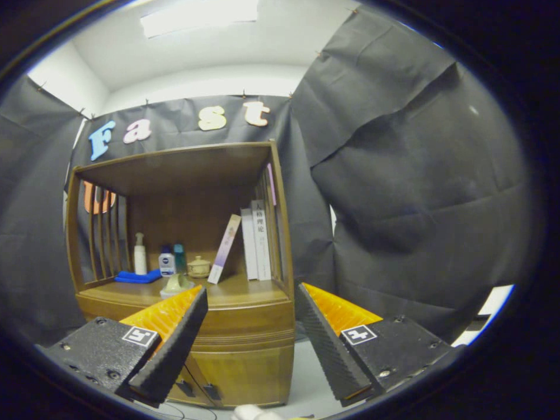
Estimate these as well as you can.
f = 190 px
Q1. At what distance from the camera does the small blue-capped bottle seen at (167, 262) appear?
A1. 568 mm

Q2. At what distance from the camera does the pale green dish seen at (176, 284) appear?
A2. 344 mm

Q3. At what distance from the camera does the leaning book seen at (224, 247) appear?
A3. 516 mm

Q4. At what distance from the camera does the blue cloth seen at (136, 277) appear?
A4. 442 mm

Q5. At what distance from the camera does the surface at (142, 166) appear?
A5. 387 mm

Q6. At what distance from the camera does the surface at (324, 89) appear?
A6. 886 mm

